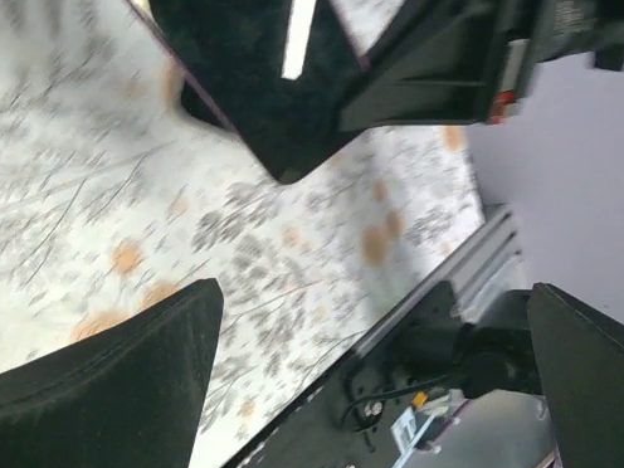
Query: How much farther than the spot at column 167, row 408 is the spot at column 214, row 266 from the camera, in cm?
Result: roughly 26.3 centimeters
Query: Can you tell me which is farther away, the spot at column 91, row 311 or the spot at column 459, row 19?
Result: the spot at column 91, row 311
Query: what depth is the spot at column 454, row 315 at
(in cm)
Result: roughly 58.7 centimeters
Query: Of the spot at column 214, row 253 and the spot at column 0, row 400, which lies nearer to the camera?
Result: the spot at column 0, row 400
